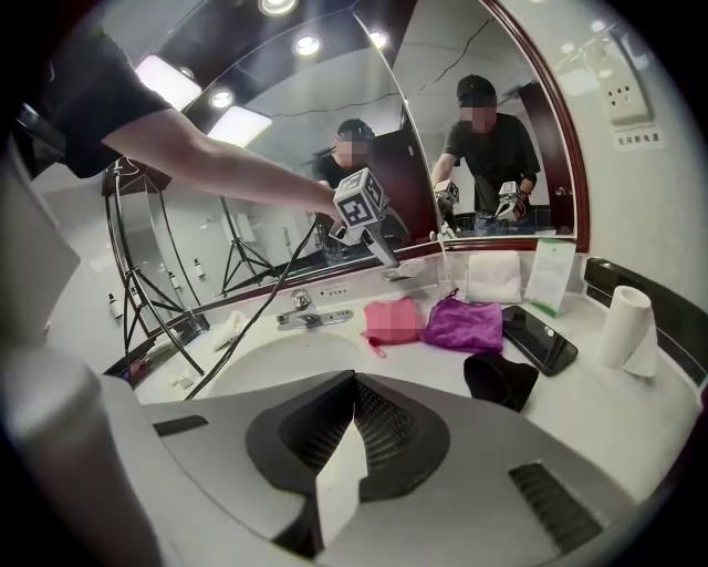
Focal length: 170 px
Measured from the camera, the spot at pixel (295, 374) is 0.340 m away.
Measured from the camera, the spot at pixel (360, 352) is 0.331 m away.
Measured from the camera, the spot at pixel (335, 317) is 0.501 m away.
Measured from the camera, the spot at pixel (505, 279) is 0.311 m away.
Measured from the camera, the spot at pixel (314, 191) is 0.289 m away.
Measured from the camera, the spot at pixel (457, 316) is 0.310 m away.
